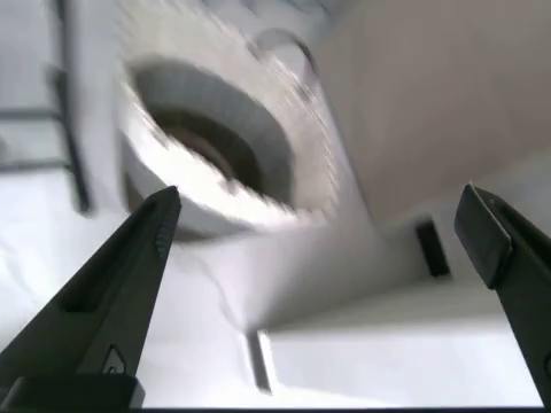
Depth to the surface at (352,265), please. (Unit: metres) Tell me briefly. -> About 1.237 meters from the camera.
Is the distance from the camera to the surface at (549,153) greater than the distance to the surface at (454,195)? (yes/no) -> No
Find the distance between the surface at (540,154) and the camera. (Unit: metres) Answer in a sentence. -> I'd say 0.879 meters.
